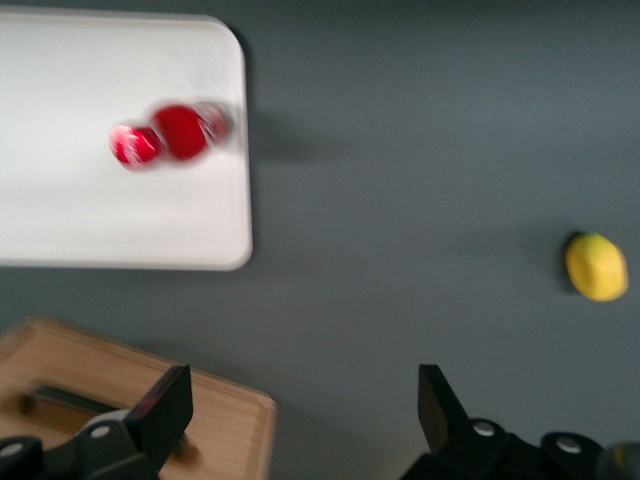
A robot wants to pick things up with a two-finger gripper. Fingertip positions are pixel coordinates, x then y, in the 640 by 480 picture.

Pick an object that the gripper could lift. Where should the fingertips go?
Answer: [[149, 103], [180, 169]]

